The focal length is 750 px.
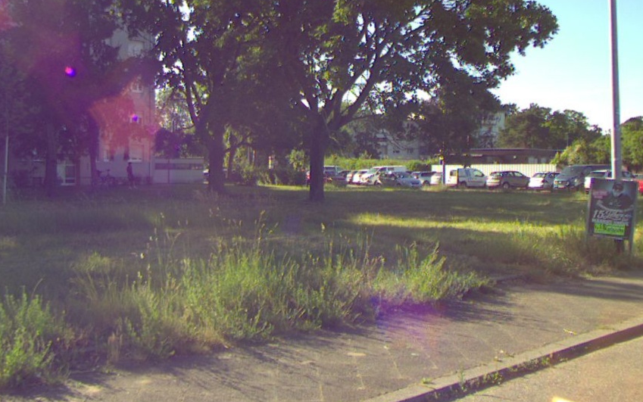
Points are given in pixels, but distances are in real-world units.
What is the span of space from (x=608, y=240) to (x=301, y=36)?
49.6 ft

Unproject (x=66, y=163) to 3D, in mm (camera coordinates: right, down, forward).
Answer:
(-18329, -2573, 52105)

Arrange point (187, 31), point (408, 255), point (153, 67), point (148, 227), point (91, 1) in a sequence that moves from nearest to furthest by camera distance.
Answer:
point (408, 255)
point (148, 227)
point (153, 67)
point (91, 1)
point (187, 31)

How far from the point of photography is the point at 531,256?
37.8ft

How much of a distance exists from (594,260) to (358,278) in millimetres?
4972

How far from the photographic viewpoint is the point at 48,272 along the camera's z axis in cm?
822

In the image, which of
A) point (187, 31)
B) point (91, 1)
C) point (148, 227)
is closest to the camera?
point (148, 227)

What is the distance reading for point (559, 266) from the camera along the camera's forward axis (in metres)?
10.9

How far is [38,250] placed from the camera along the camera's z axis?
10.2 meters

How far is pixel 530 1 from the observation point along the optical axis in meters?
25.1

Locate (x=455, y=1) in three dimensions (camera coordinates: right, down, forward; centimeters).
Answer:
(502, -736, 2947)

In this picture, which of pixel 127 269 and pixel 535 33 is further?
pixel 535 33

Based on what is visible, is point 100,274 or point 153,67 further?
point 153,67

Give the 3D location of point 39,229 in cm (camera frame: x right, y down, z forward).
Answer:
(-522, 54, 1342)

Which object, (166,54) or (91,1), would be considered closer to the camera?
(166,54)

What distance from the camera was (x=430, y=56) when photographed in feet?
76.9

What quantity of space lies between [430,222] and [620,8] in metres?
6.93

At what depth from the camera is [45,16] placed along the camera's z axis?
3520cm

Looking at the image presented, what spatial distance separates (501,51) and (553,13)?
2.94 metres

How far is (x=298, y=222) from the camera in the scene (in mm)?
16874

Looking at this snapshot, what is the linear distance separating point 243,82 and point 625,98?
18310mm

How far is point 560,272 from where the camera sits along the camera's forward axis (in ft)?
35.1

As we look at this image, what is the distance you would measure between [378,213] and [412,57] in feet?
28.7
